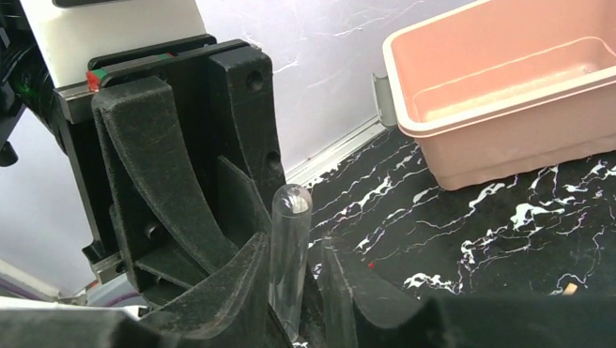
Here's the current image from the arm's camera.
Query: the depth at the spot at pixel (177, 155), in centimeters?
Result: 13.3 centimeters.
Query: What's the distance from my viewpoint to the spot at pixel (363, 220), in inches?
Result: 22.5 inches.
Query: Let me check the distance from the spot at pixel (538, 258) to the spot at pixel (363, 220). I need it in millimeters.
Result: 218 millimeters.
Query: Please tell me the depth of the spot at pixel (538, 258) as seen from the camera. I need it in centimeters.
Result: 44.2 centimeters.
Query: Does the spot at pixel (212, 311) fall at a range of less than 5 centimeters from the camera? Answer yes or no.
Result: No.
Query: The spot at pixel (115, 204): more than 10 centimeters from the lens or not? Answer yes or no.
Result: Yes.
